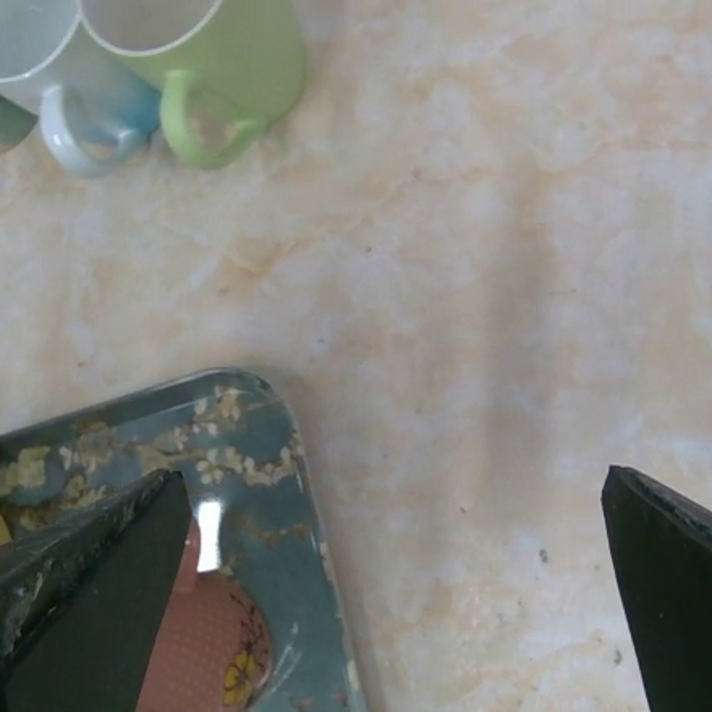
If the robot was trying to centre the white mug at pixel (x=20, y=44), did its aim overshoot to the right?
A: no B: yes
B: yes
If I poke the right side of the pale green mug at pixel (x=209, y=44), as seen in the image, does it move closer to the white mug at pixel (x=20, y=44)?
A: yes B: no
A: yes
